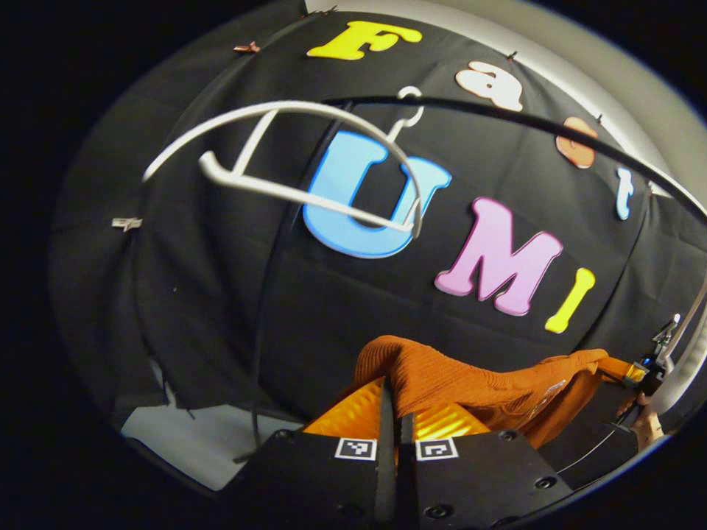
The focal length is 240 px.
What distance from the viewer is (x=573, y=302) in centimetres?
57.8

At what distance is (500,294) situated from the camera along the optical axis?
587mm

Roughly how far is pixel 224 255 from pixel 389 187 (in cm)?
47.3

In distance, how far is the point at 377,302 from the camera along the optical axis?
60.6 cm

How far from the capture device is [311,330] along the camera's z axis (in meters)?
0.65

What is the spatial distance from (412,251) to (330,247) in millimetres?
197

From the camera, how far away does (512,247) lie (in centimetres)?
54.1

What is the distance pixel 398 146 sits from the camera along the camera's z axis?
0.49 meters

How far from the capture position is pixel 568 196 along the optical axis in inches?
18.94

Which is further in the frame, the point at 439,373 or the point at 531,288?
the point at 531,288

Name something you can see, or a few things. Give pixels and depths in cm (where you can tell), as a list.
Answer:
- black rail [518, 115]: 13.2 cm
- rust-orange knit garment [456, 379]
- bare white hanger [225, 178]

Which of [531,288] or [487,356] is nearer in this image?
[531,288]

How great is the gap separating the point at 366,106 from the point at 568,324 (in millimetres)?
1103

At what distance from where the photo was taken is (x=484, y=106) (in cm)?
15.1

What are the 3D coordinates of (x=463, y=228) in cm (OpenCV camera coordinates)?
(27.1, -10.6, 53.4)

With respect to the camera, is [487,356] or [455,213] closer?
[455,213]

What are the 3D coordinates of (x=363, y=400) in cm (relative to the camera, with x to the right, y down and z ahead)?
(0.2, 7.9, 10.4)

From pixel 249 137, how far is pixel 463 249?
26.00 inches
